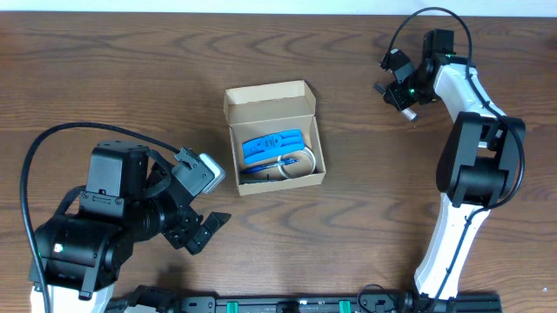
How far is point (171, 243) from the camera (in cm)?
55.6
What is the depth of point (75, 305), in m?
0.381
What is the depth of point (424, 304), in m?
0.684
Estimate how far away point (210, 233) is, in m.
0.554
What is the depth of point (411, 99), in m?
0.898
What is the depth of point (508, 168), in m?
0.569
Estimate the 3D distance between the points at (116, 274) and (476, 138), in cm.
50.0
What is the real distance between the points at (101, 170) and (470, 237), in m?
0.542
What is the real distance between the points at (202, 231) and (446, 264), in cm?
39.9
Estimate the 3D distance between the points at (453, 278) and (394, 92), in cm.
42.5
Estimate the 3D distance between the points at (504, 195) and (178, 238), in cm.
47.3
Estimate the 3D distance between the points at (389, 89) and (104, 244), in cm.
70.5
